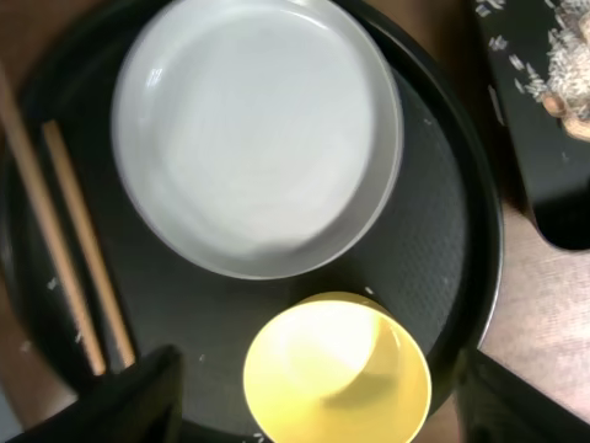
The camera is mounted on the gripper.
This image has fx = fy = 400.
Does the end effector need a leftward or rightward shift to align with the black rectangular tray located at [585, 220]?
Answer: Right.
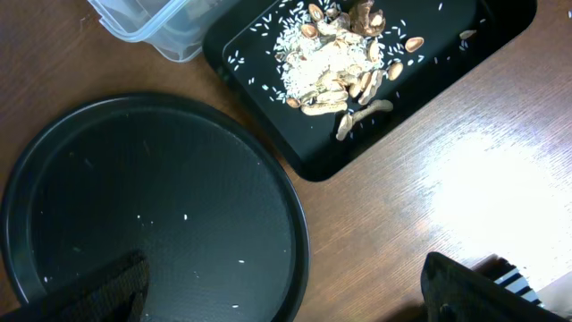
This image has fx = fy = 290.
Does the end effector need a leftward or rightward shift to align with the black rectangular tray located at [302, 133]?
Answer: Right.
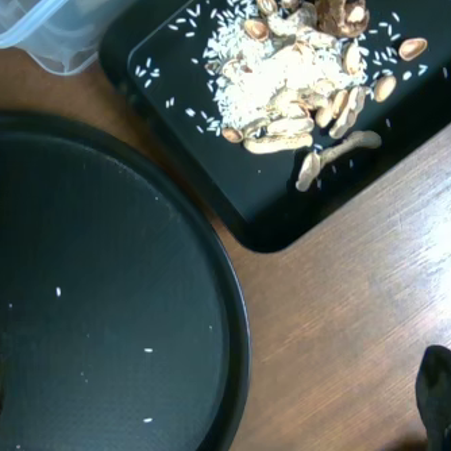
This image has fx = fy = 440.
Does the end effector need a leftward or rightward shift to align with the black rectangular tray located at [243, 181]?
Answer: Right.
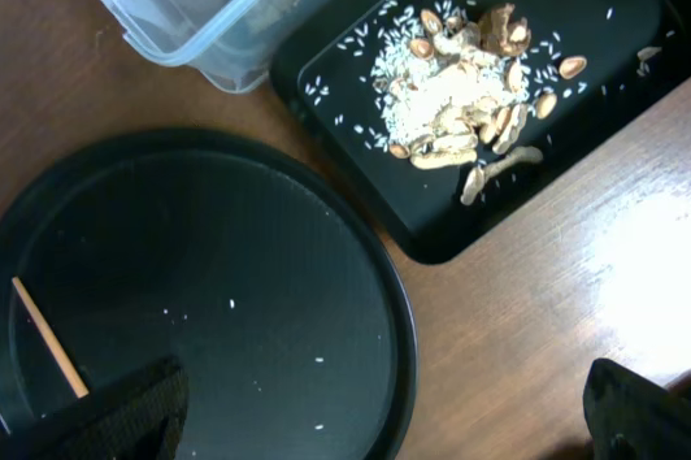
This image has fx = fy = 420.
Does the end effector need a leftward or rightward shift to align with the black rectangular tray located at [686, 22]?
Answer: Right.
